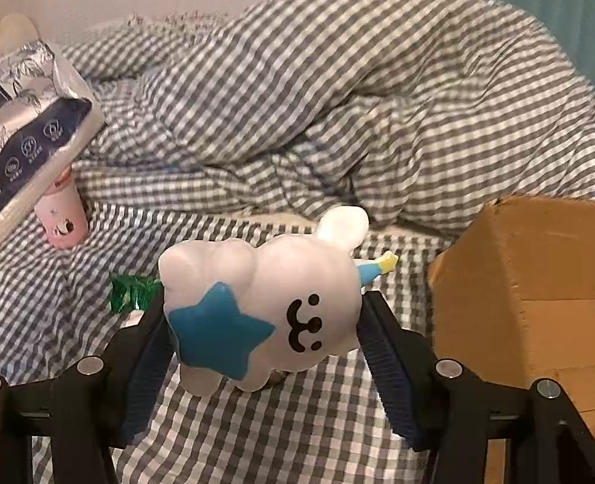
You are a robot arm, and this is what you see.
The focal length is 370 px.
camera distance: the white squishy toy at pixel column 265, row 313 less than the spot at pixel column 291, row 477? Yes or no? Yes
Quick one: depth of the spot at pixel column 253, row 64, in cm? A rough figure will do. Roughly 42 centimetres.
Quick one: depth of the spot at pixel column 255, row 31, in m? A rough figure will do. Its depth is about 0.39 metres.
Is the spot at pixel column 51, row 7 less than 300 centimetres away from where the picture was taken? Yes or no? Yes
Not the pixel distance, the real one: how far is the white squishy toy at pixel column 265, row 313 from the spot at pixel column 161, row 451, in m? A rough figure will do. Somewhere around 0.28 metres.
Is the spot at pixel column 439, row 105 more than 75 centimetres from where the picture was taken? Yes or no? No
